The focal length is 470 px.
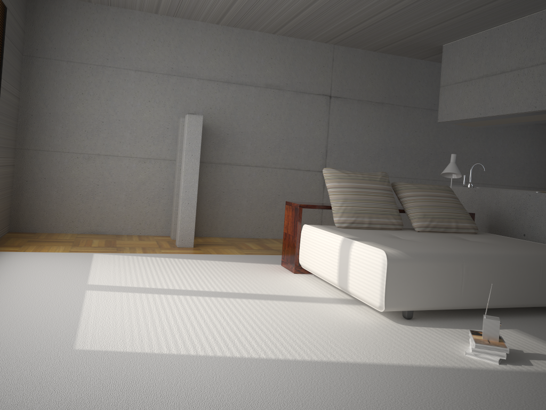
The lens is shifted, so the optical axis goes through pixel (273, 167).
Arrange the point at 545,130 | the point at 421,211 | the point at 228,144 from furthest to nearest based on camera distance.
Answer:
1. the point at 545,130
2. the point at 228,144
3. the point at 421,211

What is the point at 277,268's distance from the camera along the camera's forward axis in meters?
5.04

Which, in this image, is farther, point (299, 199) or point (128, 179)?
point (299, 199)

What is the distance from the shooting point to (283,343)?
9.37 ft

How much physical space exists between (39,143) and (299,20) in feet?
12.7

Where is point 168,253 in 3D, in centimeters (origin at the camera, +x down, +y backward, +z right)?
(100, -544, -120)

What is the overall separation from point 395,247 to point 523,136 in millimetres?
6628

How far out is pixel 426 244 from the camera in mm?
3905

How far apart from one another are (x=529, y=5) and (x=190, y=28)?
4.39 metres

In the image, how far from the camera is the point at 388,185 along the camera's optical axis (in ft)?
16.7

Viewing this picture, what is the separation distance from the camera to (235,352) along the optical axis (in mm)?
2650

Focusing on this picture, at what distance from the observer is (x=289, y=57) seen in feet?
24.1

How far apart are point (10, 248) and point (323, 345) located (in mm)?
3847

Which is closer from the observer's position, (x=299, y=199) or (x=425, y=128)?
(x=299, y=199)

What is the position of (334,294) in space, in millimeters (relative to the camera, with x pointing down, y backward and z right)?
(1110, -4100, 531)

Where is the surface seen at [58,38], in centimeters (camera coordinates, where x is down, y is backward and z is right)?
(-172, -629, -287)

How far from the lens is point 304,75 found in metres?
7.43

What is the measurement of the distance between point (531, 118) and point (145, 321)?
5433 mm

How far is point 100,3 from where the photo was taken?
6418mm

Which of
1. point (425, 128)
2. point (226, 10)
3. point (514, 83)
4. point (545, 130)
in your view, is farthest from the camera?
point (545, 130)

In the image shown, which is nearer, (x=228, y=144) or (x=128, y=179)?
(x=128, y=179)

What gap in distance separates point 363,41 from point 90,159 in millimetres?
4399

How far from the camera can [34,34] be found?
6200 mm
